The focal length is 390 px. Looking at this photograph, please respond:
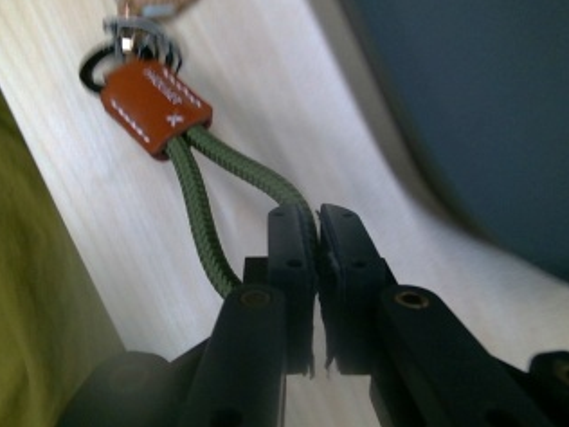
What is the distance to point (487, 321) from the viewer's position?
148 millimetres

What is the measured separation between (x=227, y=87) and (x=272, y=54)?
2.0 cm

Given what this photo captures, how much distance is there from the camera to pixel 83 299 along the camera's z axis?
8.72 inches

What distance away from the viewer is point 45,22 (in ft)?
0.495

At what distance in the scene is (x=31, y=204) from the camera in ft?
0.696

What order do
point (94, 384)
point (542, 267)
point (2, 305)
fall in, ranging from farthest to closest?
point (2, 305)
point (542, 267)
point (94, 384)

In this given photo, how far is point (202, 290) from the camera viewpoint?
0.515 ft

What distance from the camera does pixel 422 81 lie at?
0.454ft

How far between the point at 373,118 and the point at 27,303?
200 mm

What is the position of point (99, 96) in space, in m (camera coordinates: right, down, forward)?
(-0.073, -0.046, 0.152)

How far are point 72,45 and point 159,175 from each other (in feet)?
0.201

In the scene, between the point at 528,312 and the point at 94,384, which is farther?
the point at 528,312

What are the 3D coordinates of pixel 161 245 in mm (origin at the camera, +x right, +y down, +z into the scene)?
(-50, 13, 157)

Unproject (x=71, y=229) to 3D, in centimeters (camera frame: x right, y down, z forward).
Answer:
(-8.9, 0.7, 16.0)

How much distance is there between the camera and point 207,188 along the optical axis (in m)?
0.152

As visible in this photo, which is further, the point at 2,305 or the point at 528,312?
the point at 2,305

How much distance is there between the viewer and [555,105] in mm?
135

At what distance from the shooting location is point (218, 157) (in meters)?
0.115

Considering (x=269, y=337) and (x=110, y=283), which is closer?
(x=269, y=337)

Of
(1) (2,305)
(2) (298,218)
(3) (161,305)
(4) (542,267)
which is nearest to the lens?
(2) (298,218)

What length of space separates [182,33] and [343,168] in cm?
7.9

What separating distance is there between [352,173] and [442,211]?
0.117ft
